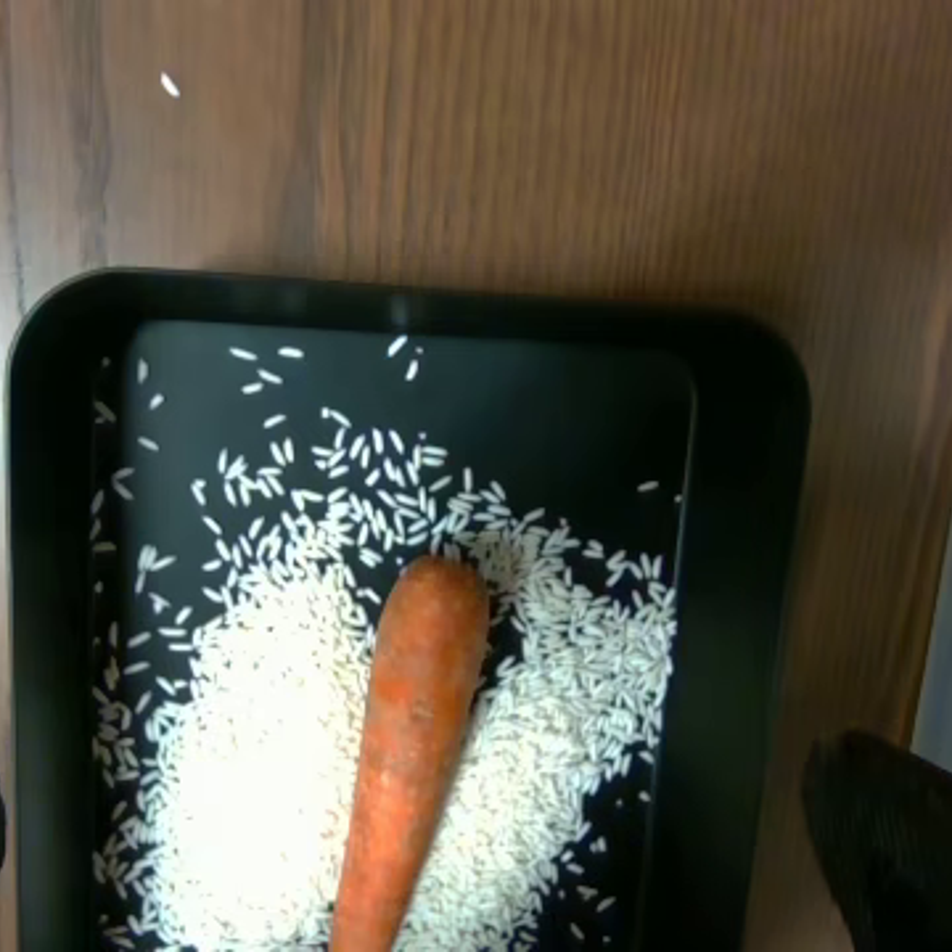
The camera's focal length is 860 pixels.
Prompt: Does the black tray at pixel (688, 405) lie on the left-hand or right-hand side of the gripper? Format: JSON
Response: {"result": "right"}

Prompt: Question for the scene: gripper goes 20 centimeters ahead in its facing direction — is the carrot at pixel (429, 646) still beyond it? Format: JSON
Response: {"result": false}

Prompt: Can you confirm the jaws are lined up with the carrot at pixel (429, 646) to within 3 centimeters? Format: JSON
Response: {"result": false}

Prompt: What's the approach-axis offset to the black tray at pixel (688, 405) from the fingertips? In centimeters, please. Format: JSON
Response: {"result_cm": 15.9}

